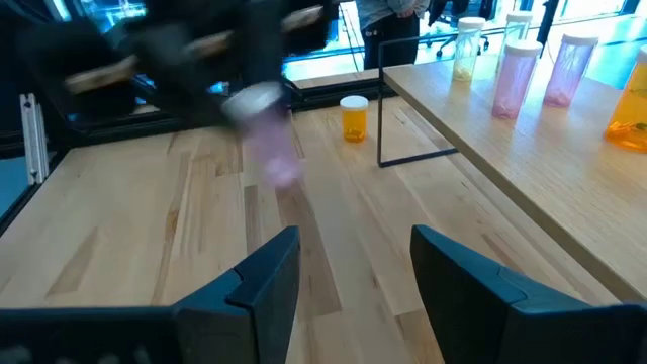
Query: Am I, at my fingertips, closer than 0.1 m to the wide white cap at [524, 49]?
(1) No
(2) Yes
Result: (1)
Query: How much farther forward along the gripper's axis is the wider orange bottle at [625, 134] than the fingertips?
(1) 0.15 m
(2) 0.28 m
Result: (1)
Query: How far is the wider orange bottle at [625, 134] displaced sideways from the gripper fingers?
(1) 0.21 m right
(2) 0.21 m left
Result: (1)
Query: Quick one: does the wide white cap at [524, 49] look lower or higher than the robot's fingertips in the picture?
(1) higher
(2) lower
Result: (1)
